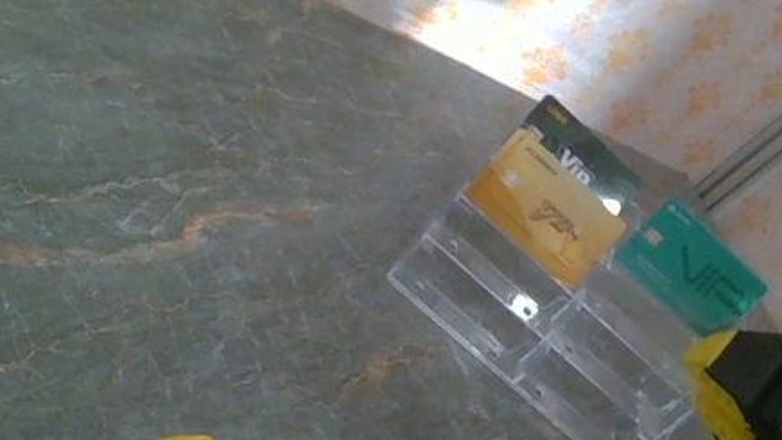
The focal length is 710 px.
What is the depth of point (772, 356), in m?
0.40
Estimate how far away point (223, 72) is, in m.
0.43
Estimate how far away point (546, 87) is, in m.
0.74
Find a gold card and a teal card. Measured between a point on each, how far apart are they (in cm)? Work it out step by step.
Gold card: pixel (528, 193), depth ~ 43.7 cm
Teal card: pixel (675, 255), depth ~ 45.6 cm
Gap across the image ~ 10.4 cm
Depth gap = 45.6 - 43.7 = 1.9 cm
Straight-line distance = sqrt(gap across the image**2 + depth gap**2) = sqrt(10.4**2 + 1.9**2) = 10.6 cm
